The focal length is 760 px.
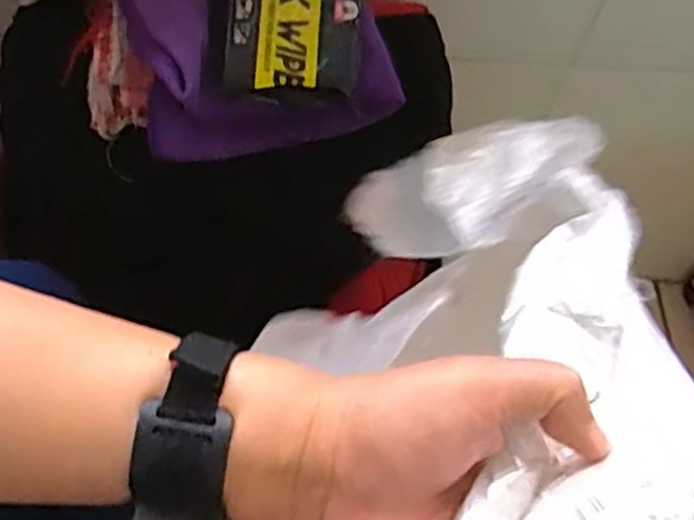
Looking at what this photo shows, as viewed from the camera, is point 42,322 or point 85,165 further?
point 85,165

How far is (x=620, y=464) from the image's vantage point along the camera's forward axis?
10.95 inches

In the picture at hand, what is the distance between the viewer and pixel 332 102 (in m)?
0.431

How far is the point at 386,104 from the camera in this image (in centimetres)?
44.1

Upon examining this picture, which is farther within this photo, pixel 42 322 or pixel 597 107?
pixel 597 107

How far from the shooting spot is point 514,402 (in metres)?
0.268

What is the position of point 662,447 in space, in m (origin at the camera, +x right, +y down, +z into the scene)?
(0.105, 0.063, 0.284)

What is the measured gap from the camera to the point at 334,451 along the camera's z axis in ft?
0.886

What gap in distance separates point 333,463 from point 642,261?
0.710 m

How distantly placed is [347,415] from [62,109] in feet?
1.053

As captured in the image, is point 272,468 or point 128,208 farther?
point 128,208

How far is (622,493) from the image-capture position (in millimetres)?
273

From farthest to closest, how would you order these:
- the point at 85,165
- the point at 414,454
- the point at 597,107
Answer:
the point at 597,107 → the point at 85,165 → the point at 414,454

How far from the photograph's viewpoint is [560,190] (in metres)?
0.359

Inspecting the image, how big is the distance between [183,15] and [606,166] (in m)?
0.480

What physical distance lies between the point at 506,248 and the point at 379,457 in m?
0.143

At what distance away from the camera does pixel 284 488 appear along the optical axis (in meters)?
0.280

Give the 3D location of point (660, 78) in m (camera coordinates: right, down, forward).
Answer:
(0.254, -0.152, 0.669)

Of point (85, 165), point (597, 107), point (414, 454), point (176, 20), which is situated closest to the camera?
point (414, 454)

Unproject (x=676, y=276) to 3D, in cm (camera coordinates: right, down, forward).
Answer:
(35.4, 1.6, 90.8)

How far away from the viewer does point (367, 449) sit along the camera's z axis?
268mm

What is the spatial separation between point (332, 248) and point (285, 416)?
1.138ft

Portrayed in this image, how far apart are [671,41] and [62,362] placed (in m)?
0.555
